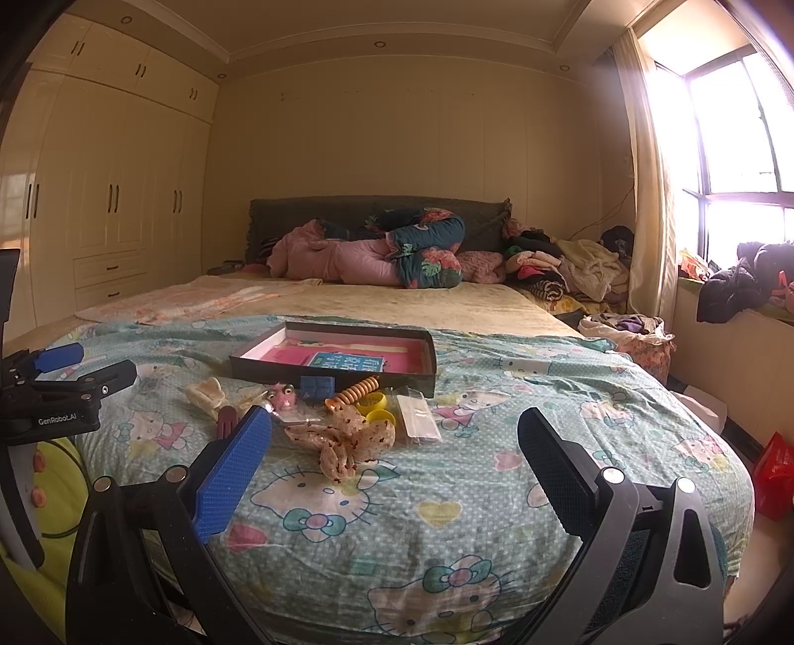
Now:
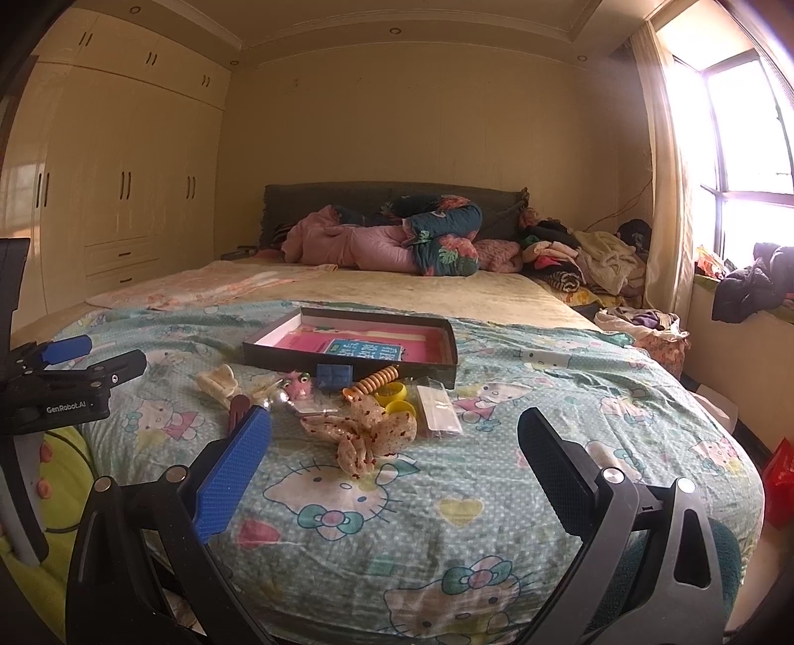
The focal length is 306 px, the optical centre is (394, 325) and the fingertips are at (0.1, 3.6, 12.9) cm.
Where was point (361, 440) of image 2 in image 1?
[342, 447]
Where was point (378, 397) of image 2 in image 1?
[359, 406]
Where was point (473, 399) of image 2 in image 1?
[452, 407]
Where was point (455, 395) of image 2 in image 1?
[435, 403]
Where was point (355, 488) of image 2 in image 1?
[337, 493]
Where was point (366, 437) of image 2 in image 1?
[348, 445]
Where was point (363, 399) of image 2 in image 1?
[345, 409]
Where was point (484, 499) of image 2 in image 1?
[462, 502]
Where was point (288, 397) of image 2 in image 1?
[273, 408]
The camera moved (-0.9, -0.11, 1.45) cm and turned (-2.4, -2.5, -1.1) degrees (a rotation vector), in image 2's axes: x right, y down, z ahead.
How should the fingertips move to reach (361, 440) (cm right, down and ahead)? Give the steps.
Match in image 1: (342, 447)
Lens distortion: small
With the camera's turn undone = (342, 447) rotated by (2.4, 2.5, 1.1) degrees = (354, 431)
Disparity in y = 431 - 440 = -9 px, too small to triangulate
Estimated depth ≈ 25.9 cm
Right of the camera ≈ -2.9 cm
Down from the camera ≈ 10.3 cm
From the fingertips = (right, down, depth) - fingertips = (-2.9, 10.3, 25.9) - (0.1, 3.6, 12.9) = (-3.0, 6.7, 13.0) cm
Would the fingertips close on that exact spot? no
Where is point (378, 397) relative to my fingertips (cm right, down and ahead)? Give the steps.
Match in image 1: (359, 406)
Lens distortion: small
With the camera's turn undone = (359, 406) rotated by (2.4, 2.5, 1.1) degrees = (371, 392)
Disparity in x = 371 - 378 = -7 px, too small to triangulate
Estimated depth ≈ 34.1 cm
Right of the camera ≈ -1.8 cm
Down from the camera ≈ 8.2 cm
From the fingertips = (right, down, depth) - fingertips = (-1.8, 8.2, 34.1) - (0.1, 3.6, 12.9) = (-1.9, 4.6, 21.2) cm
Would the fingertips close on that exact spot? no
